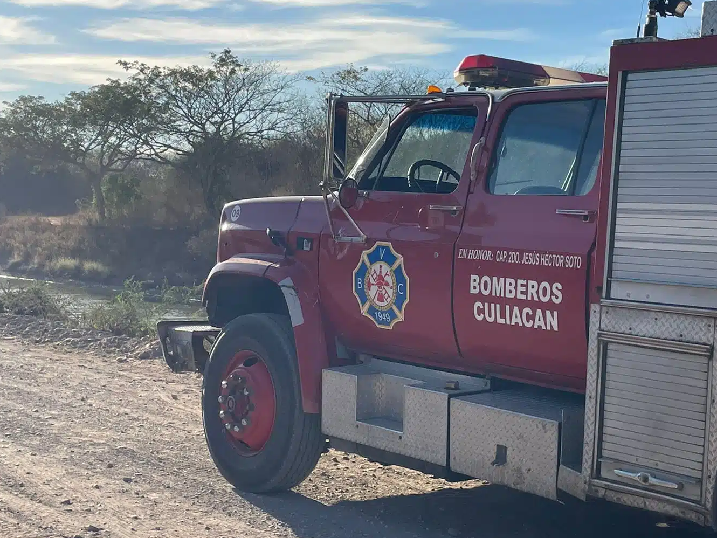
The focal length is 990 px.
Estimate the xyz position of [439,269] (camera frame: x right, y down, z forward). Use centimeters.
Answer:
(43, 0, 526)

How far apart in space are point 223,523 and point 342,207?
1.94 m

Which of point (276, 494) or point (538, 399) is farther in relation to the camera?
point (276, 494)

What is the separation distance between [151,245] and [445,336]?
117 ft

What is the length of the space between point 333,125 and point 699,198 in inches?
93.5

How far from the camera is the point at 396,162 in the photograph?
5884mm

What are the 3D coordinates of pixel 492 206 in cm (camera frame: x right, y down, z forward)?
(70, -32, 511)

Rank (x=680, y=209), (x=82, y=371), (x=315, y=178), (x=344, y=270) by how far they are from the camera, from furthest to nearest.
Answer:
(x=315, y=178), (x=82, y=371), (x=344, y=270), (x=680, y=209)

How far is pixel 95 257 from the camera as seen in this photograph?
39921 mm

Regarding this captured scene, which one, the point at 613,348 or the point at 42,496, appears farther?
the point at 42,496

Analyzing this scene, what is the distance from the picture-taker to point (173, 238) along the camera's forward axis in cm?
3943

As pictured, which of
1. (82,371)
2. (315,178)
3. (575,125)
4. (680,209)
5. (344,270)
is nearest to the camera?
(680,209)

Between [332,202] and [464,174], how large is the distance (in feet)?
3.33

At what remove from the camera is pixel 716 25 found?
4.05 meters

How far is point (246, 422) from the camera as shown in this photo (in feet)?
20.6

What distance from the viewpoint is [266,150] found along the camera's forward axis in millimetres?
39057

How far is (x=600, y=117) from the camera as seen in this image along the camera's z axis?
15.9ft

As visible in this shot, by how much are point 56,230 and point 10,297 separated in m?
29.5

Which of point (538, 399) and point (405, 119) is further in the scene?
point (405, 119)

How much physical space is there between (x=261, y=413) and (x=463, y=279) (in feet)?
5.94

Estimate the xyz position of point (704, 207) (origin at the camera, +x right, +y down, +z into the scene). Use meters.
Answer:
(1.41, -0.25, 4.01)

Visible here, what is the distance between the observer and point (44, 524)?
5355 millimetres

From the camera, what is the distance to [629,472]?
166 inches
